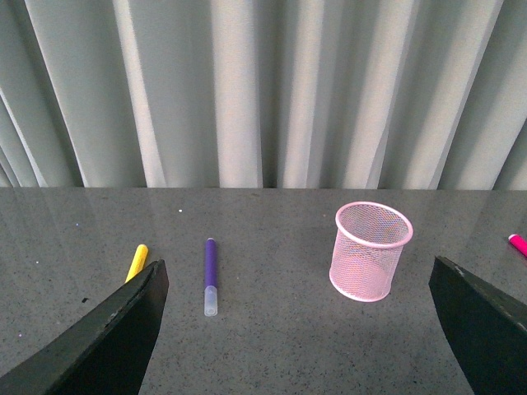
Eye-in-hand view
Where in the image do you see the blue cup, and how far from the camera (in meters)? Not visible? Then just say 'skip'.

skip

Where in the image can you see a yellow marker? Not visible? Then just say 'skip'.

137,261

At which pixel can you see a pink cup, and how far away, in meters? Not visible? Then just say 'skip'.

369,251, 0.365 m

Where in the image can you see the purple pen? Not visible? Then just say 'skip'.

209,274

